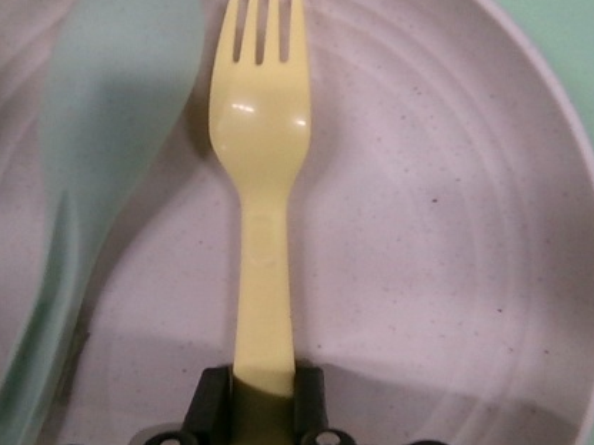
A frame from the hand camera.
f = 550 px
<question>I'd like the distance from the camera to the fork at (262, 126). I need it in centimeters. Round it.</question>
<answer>roughly 14 centimeters</answer>
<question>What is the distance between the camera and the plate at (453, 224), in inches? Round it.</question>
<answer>roughly 6 inches</answer>
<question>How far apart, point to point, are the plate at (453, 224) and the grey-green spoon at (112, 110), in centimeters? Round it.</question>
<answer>roughly 9 centimeters</answer>
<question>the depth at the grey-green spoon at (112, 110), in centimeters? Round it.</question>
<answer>roughly 13 centimeters</answer>
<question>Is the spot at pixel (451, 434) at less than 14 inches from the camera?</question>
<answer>yes</answer>
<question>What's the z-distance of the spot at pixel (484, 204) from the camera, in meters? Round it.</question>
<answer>roughly 0.15 meters</answer>
